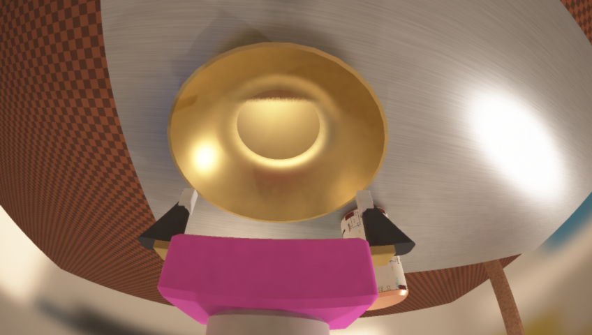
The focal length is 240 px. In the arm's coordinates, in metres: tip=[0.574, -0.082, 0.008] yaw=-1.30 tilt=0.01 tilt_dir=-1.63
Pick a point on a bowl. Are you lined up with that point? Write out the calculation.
Bowl: at (277, 132)
Spot straight below the gripper: (279, 126)
Offset right in the image ≈ -0.002 m
Offset up in the image ≈ -0.008 m
Image right, in the arm's axes = (cos(yaw), sin(yaw)) = (cos(-1.30), sin(-1.30)) = (0.267, -0.964)
Image up, in the arm's axes = (-sin(yaw), cos(yaw)) = (0.964, 0.267)
Move = offset right × image right + offset up × image up = -0.002 × (0.267, -0.964) + (-0.008) × (0.964, 0.267) = (-0.008, 0.000) m
Target = tip + move = (0.574, -0.082) + (-0.008, 0.000) = (0.566, -0.082) m
Length of the move = √((-0.008)² + 0.000²) = 0.008 m
Lined up (within 0.02 m)? 0.008 < 0.02, so yes
